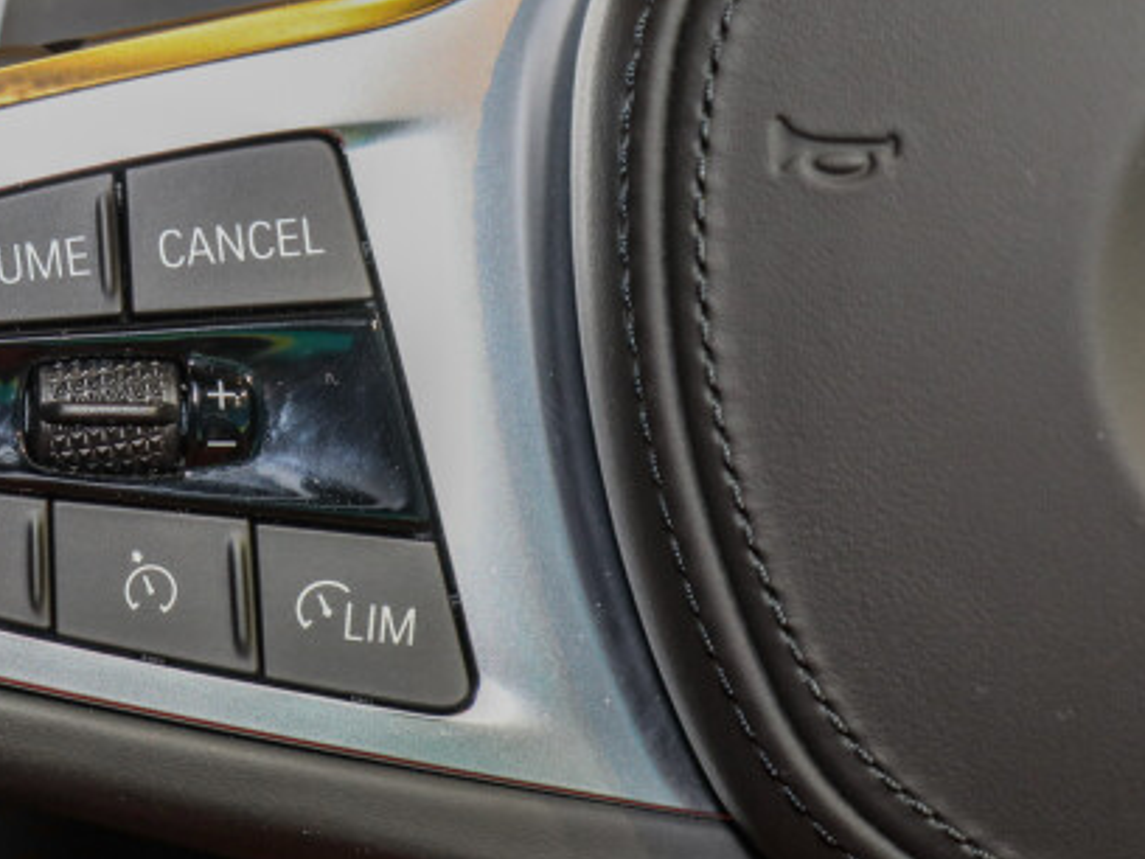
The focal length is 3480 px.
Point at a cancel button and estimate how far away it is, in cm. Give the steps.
Position in the image: (242, 231)
Opposite edges: (130, 237), (355, 225)
Size in pixels = sqrt((355 - 130)^2 + (237 - 225)^2) = 225 px
Actual size ≈ 1.9 cm
Depth = focal length * actual size / size in pixels = 3480 * 1.9 / 225 = 29.4 cm
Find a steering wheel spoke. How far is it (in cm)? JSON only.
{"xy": [209, 298], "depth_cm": 30.1}
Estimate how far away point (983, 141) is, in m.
0.285
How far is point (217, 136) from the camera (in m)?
0.300
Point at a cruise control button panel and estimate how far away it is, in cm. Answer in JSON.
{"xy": [155, 428], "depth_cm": 30.0}
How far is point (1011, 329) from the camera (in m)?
0.285
